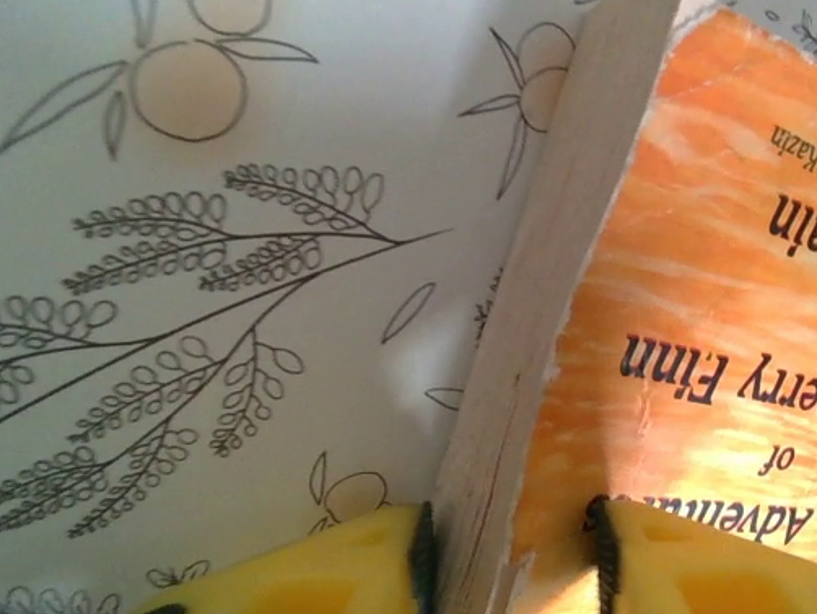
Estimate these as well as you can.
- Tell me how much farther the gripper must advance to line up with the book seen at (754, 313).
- 1.2 centimeters
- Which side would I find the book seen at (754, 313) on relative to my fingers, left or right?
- right
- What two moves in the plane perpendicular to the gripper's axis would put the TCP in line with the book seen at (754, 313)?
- right 3.5 centimeters, up 3.0 centimeters
